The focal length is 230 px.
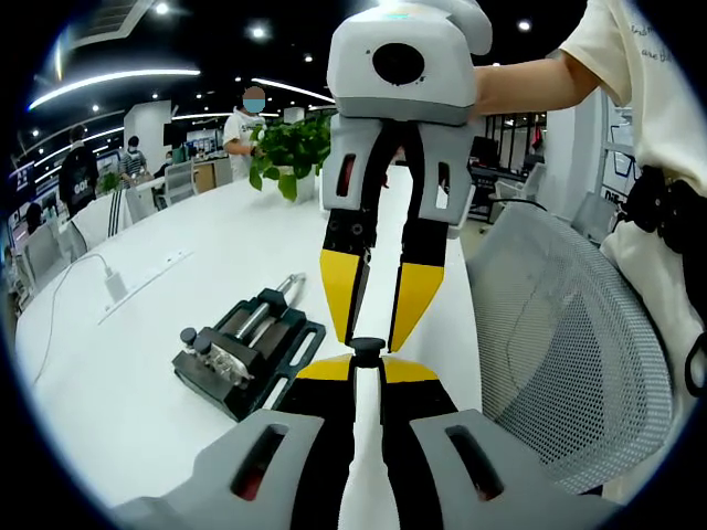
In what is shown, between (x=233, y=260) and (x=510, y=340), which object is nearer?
(x=510, y=340)

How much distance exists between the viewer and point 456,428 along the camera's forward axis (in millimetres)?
51

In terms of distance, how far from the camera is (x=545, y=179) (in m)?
1.385

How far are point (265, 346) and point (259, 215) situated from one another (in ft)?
1.736

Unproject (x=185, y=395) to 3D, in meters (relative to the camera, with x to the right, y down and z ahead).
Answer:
(-0.186, 0.146, 0.161)

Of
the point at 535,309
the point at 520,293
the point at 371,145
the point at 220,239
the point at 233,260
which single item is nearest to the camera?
the point at 371,145

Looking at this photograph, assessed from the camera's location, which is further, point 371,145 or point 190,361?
point 190,361

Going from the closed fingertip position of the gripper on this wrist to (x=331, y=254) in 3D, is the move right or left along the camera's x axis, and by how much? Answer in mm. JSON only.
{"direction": "left", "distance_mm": 18}

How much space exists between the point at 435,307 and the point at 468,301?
58mm

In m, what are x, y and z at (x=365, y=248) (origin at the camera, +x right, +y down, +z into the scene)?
(0.002, -0.005, 0.117)

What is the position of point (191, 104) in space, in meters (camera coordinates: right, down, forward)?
(-4.067, -3.687, 3.570)

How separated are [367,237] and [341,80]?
0.083m

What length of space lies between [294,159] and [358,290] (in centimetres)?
68.8

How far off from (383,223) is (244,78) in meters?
5.765

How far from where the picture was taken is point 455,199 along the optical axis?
0.108 meters

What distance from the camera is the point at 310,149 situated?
68.2 cm

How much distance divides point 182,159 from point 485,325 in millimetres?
4598

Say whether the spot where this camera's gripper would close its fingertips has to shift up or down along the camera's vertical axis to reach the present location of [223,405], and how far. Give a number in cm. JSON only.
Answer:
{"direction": "down", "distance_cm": 6.3}

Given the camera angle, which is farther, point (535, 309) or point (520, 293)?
point (520, 293)

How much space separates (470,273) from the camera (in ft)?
1.351

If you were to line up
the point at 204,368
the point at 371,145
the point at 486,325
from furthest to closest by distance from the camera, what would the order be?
the point at 486,325
the point at 204,368
the point at 371,145

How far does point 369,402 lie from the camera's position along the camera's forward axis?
189 mm

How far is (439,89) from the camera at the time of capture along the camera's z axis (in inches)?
3.35

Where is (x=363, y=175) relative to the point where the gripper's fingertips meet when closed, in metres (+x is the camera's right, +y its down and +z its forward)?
(-0.002, -0.102, 0.003)

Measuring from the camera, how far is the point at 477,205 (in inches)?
98.54

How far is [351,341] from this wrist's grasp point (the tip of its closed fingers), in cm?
1.7

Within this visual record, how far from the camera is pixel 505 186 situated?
1864mm
